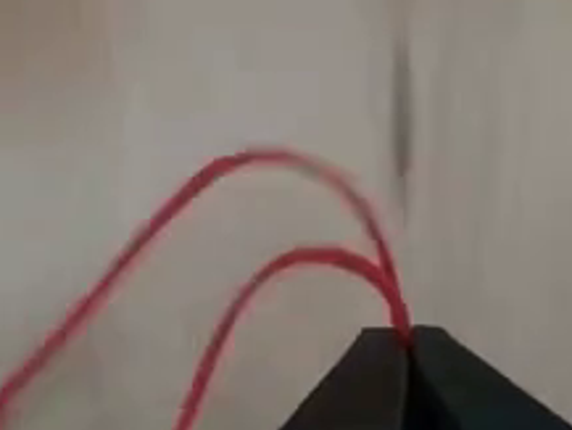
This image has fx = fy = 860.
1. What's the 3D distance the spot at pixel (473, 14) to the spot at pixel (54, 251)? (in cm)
Roughly 7.9 cm
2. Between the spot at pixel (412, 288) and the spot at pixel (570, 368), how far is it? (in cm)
Roughly 2.9 cm
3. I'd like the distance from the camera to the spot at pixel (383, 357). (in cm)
Roughly 9.5 cm
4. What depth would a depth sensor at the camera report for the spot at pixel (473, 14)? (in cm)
Roughly 14.2 cm
